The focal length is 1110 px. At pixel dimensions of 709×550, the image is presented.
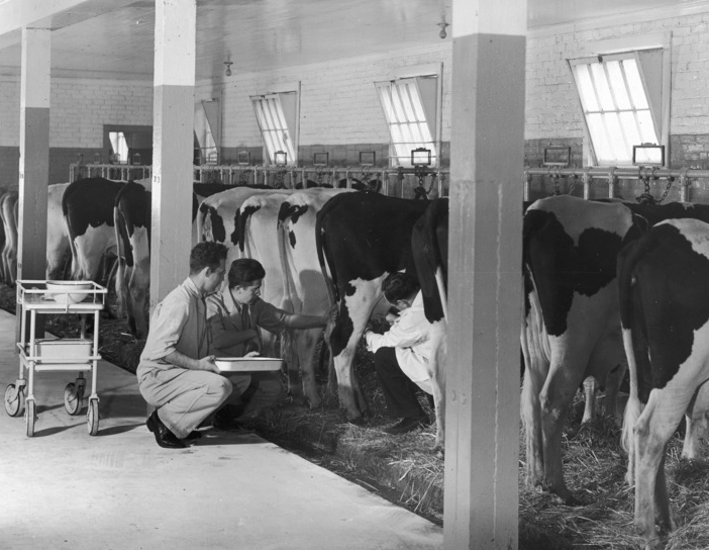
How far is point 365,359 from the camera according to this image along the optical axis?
8467mm

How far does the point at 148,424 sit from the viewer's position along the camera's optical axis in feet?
21.7

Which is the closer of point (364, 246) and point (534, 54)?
point (364, 246)

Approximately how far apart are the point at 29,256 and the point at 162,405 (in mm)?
4327

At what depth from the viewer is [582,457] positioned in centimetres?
581

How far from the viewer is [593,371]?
5668 millimetres

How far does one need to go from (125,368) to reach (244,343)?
277 cm

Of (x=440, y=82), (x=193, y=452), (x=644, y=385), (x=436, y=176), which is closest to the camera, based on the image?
(x=644, y=385)

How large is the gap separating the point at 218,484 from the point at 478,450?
1.95m

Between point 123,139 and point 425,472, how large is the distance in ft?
51.1

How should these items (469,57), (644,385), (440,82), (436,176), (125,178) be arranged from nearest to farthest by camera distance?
(469,57), (644,385), (436,176), (440,82), (125,178)

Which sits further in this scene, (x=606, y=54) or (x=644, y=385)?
(x=606, y=54)

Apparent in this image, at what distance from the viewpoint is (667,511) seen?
15.5 ft

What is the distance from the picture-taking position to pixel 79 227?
1175 centimetres

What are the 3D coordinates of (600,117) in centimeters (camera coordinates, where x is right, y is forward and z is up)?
(273, 1226, 175)

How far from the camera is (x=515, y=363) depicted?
429cm

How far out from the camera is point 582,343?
5492 millimetres

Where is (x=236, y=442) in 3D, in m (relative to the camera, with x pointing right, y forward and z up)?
(-0.71, 6.66, -1.00)

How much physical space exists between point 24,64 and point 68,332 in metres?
2.79

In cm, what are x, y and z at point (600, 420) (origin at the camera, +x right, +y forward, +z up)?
(144, 649, -85)

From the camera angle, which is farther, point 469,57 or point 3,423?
point 3,423

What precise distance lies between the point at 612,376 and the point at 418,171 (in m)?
4.33

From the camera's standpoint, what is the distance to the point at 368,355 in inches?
335
